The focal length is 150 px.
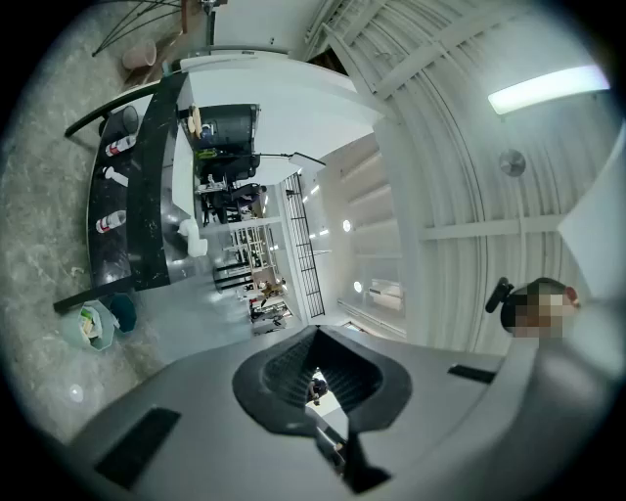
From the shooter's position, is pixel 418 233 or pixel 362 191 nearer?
pixel 418 233

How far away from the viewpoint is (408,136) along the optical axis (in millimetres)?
1400

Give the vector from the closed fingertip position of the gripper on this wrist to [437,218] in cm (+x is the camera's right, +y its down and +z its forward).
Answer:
(138.5, -43.3, 127.0)

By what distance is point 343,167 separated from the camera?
731.6 cm

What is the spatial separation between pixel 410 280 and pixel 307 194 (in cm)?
676.3

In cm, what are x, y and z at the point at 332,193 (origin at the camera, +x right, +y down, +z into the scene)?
(87.0, -308.2, 739.5)

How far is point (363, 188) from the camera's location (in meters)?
6.65

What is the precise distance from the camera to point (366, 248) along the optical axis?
23.096 feet

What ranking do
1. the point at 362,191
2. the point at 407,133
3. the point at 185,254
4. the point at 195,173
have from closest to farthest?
1. the point at 185,254
2. the point at 195,173
3. the point at 407,133
4. the point at 362,191

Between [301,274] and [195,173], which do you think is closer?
[195,173]

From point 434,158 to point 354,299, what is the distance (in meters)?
7.48

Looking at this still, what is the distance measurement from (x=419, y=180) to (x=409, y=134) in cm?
65.5

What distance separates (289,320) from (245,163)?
702.1 centimetres

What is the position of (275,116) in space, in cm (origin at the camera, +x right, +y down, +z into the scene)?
(-56.0, -189.0, 159.5)

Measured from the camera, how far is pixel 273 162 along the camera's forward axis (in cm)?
333.9

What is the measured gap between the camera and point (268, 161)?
320.6 cm

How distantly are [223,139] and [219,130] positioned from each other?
0.508 ft

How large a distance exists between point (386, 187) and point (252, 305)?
813.0cm

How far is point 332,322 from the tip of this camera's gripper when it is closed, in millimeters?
7642

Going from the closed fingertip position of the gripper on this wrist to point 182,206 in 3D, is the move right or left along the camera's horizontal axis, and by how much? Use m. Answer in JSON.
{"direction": "left", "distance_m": 0.634}

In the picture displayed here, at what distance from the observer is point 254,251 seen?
22.023 feet

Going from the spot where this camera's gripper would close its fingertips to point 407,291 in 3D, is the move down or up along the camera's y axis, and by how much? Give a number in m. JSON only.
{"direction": "down", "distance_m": 0.445}

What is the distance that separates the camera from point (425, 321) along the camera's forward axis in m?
1.55

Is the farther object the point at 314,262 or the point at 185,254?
the point at 314,262

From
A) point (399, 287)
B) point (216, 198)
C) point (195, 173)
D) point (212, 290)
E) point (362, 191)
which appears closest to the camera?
point (195, 173)

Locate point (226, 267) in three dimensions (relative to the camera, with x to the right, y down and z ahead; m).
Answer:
(-1.941, 0.343, 2.926)

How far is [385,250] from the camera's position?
6073mm
